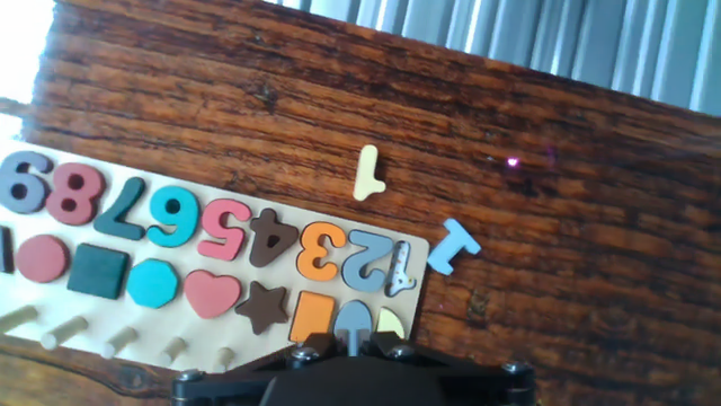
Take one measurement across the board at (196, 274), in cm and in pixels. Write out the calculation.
Actual span ≈ 14.0 cm
Edges: (176, 368), (216, 189)
Span in pixels = √((216 − 176)² + (368 − 189)²) = 183 px
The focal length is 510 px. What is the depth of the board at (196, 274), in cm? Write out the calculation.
Depth = focal length × actual span / span in pixels = 510 × 14.0 / 183 = 39.0 cm
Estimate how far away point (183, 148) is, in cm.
40.3
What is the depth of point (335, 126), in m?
0.417
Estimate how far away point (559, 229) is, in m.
0.436
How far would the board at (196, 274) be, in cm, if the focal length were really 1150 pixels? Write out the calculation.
Depth = focal length × actual span / span in pixels = 1150 × 14.0 / 183 = 88.0 cm
